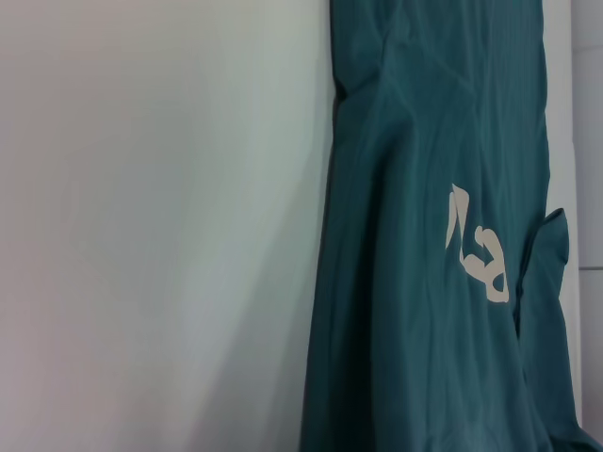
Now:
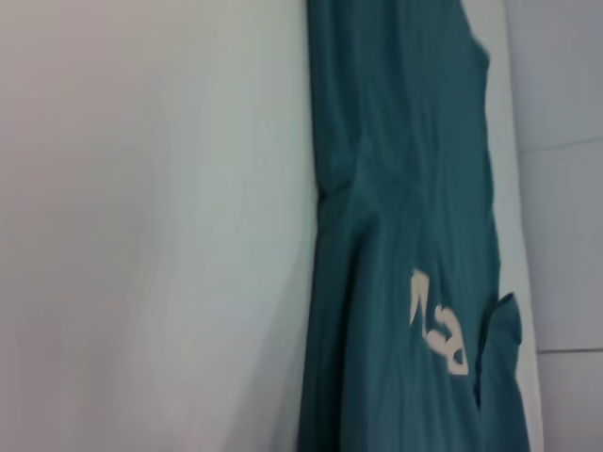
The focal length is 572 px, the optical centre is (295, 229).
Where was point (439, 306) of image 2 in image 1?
[480, 227]
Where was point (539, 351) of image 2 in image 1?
[581, 268]
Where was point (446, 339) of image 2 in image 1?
[485, 263]
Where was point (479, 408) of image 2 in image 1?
[518, 336]
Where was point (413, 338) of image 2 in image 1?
[447, 264]
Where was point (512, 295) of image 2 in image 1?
[561, 211]
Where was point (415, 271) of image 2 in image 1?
[454, 187]
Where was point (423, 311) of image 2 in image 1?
[461, 232]
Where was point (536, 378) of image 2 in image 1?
[577, 297]
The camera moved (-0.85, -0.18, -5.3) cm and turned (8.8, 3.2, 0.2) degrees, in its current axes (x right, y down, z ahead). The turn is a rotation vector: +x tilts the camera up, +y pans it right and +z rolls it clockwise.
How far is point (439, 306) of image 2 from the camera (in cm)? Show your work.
Match in image 1: (480, 227)
Lens distortion: small
Corrected for the turn = (480, 227) rotated by (-8.8, -3.2, -0.2) degrees = (447, 314)
Disparity in x = 447 − 439 = 8 px, too small to triangulate
Depth ≈ 42.3 cm
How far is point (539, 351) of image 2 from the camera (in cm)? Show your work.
Match in image 1: (581, 268)
Lens distortion: small
Corrected for the turn = (581, 268) rotated by (-8.8, -3.2, -0.2) degrees = (548, 355)
Disparity in x = 548 − 539 = 9 px, too small to triangulate
Depth ≈ 93.8 cm
